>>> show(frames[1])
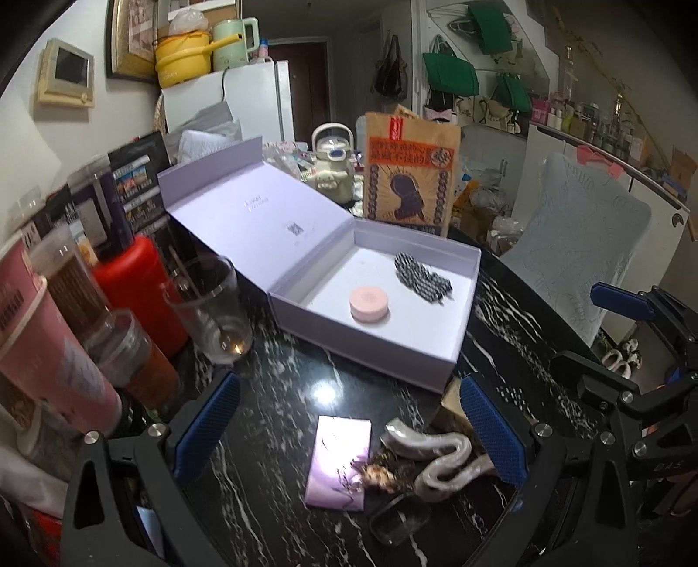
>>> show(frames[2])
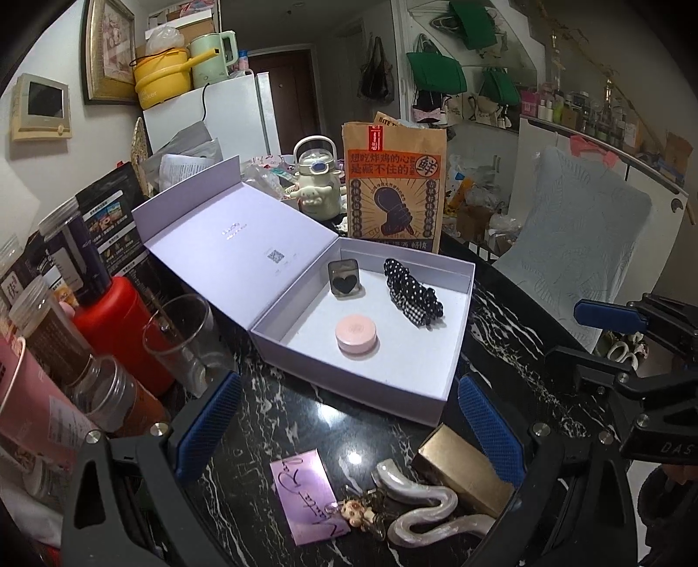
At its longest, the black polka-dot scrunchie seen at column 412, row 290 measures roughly 11.1 cm.
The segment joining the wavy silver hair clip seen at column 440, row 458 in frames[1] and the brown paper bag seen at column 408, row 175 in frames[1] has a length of 39.0 cm.
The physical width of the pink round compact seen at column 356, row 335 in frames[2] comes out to 4.9 cm.
